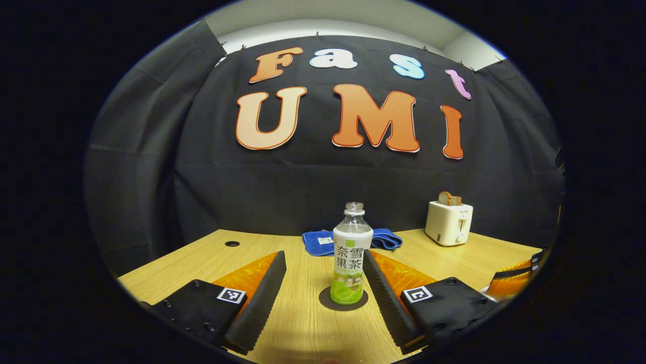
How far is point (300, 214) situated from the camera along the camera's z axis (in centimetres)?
58.9

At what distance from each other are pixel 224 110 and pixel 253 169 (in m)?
0.392

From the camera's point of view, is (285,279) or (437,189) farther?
(437,189)

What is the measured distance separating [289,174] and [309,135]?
0.569ft

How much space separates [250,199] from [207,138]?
0.388 metres

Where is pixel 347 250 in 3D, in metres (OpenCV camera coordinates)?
(0.033, 0.096, 0.190)

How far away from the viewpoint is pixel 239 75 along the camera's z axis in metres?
0.630

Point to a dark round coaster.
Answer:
(355,306)

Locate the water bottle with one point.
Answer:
(352, 263)

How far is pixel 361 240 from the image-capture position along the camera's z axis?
0.614ft

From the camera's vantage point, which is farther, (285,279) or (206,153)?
(206,153)

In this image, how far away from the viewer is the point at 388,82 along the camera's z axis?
0.573m

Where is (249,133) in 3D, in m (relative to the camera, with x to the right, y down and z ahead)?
(-0.292, -0.230, 0.566)

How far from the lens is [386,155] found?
56.9 centimetres

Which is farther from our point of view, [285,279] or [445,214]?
[445,214]

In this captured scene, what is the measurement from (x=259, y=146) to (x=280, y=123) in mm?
129

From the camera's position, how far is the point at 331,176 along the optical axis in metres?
0.571

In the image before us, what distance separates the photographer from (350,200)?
0.592 metres

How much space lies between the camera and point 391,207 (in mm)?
604
